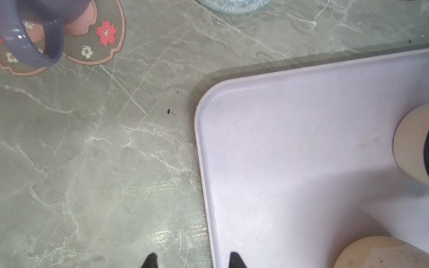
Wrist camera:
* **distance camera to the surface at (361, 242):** 221 mm
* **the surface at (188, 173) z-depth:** 211 mm
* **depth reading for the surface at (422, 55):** 221 mm
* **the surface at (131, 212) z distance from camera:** 208 mm
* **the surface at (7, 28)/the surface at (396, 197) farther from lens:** The surface at (396, 197)
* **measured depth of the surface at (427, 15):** 224 mm
